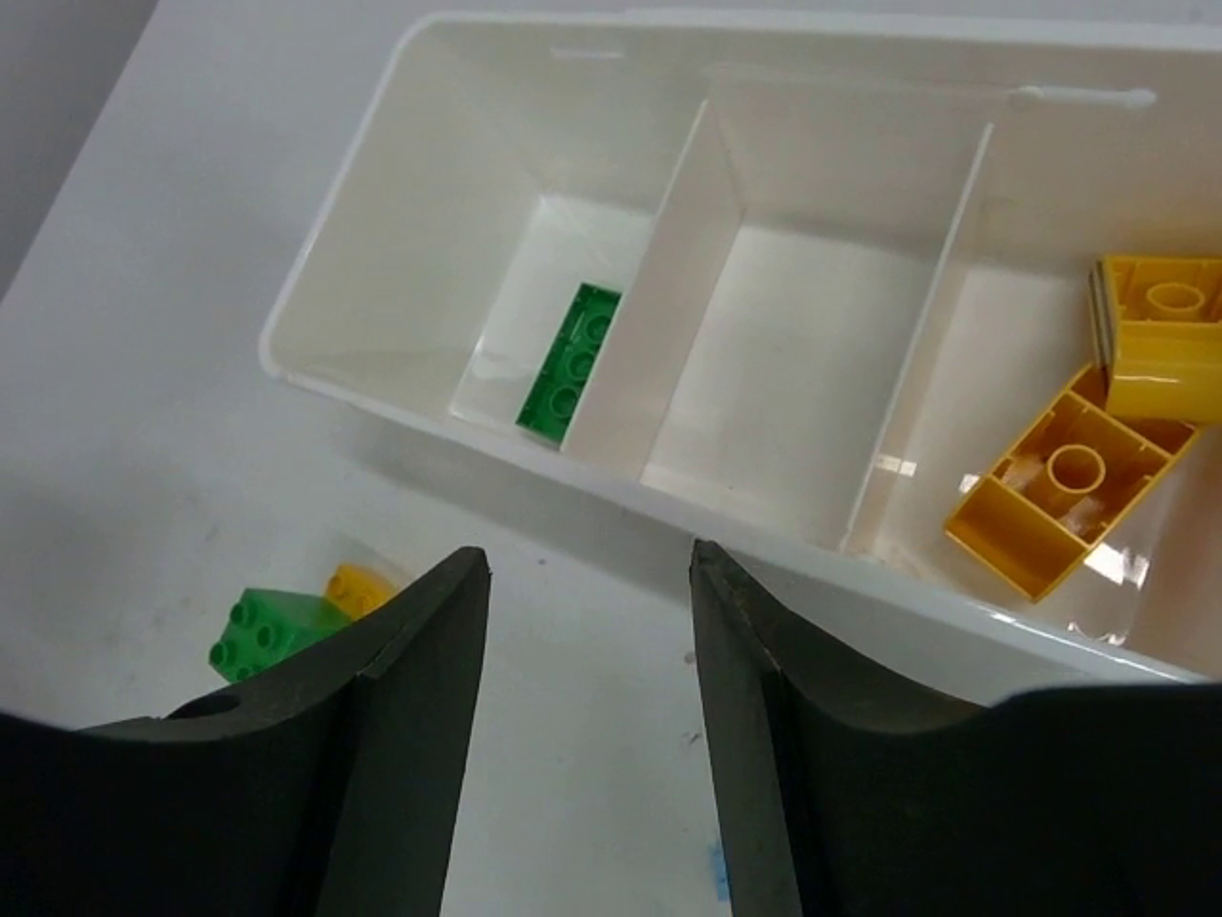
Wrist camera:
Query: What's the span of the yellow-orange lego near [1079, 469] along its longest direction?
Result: 0.051 m
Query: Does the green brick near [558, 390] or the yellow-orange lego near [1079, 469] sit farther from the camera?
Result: The green brick
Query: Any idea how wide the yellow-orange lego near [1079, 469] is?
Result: 0.031 m
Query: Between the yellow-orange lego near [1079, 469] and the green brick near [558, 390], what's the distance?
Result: 0.177 m
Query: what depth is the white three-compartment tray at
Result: 0.271 m
